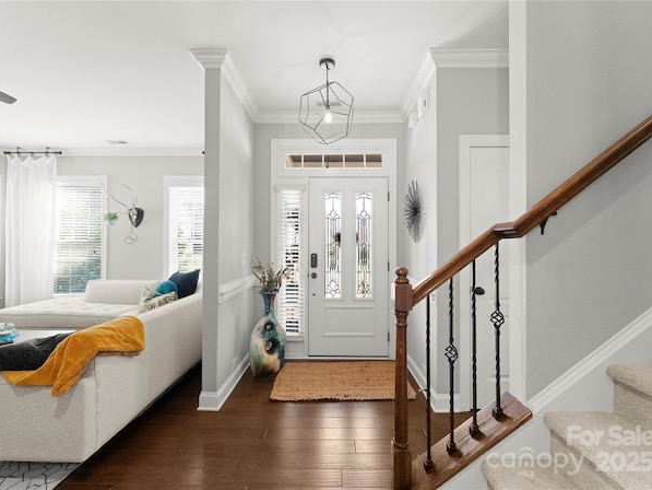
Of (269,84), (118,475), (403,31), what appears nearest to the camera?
(118,475)

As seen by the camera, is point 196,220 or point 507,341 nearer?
point 507,341

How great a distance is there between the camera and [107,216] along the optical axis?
208 inches

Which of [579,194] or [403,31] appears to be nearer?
[579,194]

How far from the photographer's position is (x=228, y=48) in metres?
2.82

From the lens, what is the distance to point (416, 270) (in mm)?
3499

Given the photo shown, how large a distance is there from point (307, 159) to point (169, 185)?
99.2 inches

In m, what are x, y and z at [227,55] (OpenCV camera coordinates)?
(-0.79, -1.52, 2.89)

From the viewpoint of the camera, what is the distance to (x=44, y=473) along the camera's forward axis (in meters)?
2.08

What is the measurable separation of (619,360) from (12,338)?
4327 millimetres

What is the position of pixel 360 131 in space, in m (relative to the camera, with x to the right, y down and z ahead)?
(0.40, -1.30, 4.12)

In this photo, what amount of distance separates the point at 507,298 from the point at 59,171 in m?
6.34

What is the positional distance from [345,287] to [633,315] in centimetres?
282

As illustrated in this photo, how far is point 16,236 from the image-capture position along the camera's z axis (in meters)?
5.33

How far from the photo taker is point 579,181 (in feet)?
4.82

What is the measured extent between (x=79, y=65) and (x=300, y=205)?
2.37 m

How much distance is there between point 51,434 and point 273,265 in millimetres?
2480

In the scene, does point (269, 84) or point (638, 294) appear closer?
point (638, 294)

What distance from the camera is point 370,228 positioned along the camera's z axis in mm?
4124

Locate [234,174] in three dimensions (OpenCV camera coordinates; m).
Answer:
(-0.85, -0.65, 3.33)

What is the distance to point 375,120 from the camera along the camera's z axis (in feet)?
13.4

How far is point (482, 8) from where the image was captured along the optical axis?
2354 mm

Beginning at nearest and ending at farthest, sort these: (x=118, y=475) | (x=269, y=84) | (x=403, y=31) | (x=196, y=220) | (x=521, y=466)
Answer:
(x=521, y=466)
(x=118, y=475)
(x=403, y=31)
(x=269, y=84)
(x=196, y=220)
